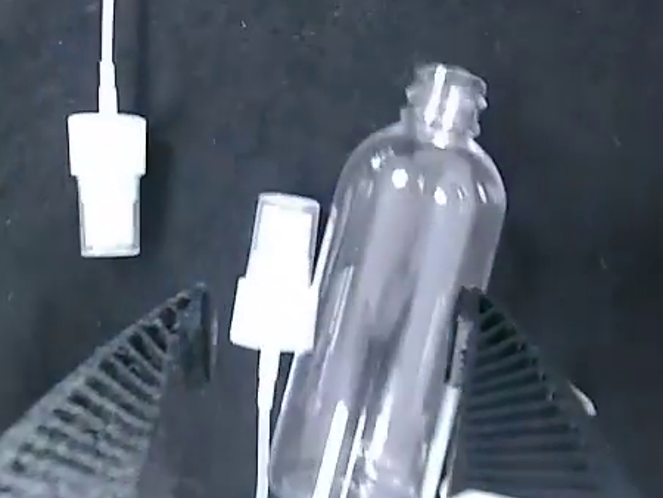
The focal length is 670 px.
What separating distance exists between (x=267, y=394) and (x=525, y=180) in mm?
90

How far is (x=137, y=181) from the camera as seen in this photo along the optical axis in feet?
0.65

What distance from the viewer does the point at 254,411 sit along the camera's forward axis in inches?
7.57

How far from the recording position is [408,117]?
180mm

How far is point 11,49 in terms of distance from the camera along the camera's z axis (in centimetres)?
20.1

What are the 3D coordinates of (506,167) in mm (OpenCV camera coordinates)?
(46, -22, 181)

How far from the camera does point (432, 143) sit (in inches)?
6.81

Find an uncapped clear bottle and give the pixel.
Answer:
[391, 330]

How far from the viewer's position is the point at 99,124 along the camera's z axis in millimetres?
191

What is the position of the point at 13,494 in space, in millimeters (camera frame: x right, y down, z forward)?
(-39, 30, 81)

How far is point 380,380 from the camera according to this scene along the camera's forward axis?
0.560 feet

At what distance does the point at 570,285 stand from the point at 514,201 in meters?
0.03

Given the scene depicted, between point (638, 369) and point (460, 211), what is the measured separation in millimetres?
61

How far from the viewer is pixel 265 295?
17.5cm

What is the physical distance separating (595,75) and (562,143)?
0.02 m
